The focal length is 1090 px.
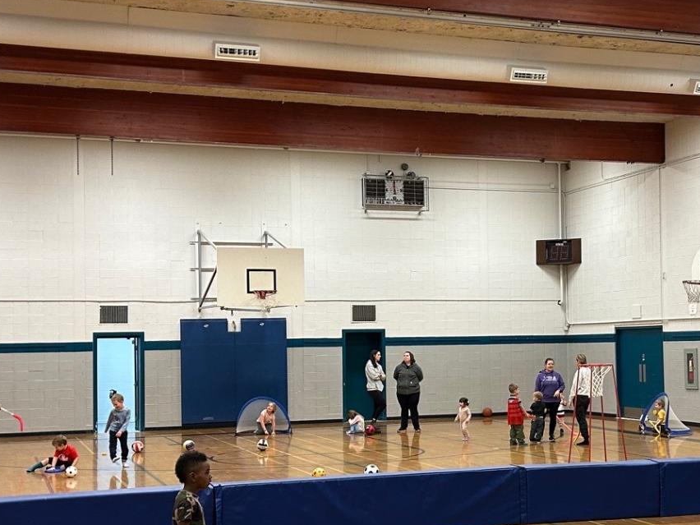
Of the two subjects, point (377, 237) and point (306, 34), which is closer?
point (306, 34)

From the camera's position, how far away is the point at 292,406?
2687 cm

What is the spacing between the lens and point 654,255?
25.3 metres

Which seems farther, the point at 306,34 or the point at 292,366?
the point at 292,366

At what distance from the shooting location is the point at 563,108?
67.3 ft

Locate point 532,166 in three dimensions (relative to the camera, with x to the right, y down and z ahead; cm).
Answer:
(495, -259, 2927)

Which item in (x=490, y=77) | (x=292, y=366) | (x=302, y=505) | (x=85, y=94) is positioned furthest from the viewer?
(x=292, y=366)

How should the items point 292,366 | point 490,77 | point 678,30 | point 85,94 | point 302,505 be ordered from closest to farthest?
point 302,505 → point 678,30 → point 490,77 → point 85,94 → point 292,366

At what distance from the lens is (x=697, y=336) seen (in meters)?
23.6

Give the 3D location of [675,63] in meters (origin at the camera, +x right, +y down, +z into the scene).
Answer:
(5.47, -3.34, 18.01)

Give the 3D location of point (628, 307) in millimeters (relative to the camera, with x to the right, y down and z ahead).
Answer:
(6856, 1110, 26364)

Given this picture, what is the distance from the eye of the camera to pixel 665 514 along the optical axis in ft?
40.6

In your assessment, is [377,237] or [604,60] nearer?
[604,60]

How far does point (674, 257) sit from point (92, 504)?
17.2 m

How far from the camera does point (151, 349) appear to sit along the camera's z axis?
2595 cm

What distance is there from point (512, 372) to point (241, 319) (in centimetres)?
734

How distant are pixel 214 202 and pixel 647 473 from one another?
16.1 metres

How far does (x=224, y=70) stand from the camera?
18.0 metres

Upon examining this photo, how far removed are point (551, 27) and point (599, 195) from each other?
14692 mm

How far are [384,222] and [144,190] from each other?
590 centimetres

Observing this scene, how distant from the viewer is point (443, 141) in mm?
23822

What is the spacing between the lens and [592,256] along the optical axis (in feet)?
91.7

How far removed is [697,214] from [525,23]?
38.4 ft
